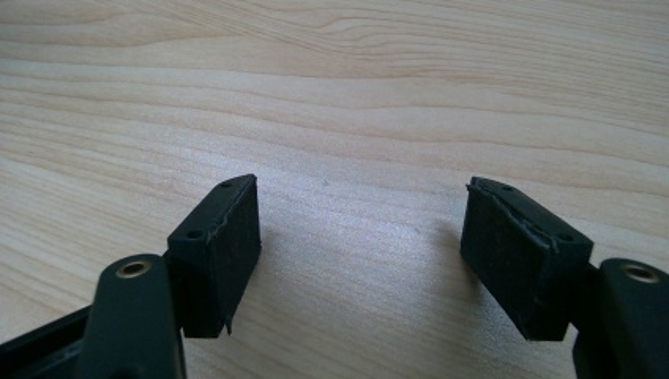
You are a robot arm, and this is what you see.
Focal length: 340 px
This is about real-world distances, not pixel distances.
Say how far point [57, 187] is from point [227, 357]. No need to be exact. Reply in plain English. I'd say 85 mm.
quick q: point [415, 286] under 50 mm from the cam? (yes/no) No.
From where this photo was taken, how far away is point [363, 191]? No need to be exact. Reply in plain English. Looks like 119 mm.
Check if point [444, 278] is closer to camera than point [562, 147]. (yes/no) Yes.
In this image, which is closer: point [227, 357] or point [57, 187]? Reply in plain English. Point [227, 357], by the look of it.
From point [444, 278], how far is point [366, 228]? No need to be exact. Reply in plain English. They're about 29 mm apart.
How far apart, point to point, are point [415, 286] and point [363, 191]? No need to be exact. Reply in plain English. 35 mm
